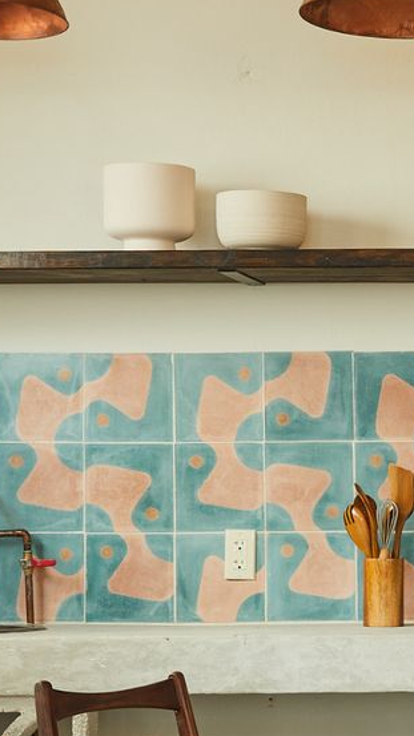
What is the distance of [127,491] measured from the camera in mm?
4596

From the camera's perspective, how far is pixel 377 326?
4.61 m

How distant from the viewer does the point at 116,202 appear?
4.45 metres

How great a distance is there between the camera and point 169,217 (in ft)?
14.6

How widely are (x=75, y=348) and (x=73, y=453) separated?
26 cm

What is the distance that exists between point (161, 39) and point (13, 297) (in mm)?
730

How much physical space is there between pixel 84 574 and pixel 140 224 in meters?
0.87

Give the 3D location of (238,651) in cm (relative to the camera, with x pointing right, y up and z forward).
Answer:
(7, -60, 395)

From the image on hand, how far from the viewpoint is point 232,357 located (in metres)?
4.62

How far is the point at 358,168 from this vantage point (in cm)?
464

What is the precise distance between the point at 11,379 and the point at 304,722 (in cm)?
111

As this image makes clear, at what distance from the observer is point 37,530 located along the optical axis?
181 inches

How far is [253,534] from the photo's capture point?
4.56 meters

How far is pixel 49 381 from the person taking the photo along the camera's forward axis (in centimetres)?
464

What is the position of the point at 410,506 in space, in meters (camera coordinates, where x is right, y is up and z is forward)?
(0.48, -0.32, 4.39)

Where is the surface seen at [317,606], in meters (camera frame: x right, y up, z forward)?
(0.27, -0.58, 4.54)

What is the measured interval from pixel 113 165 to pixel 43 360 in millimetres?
524

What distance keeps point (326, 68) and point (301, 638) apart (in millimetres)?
1486
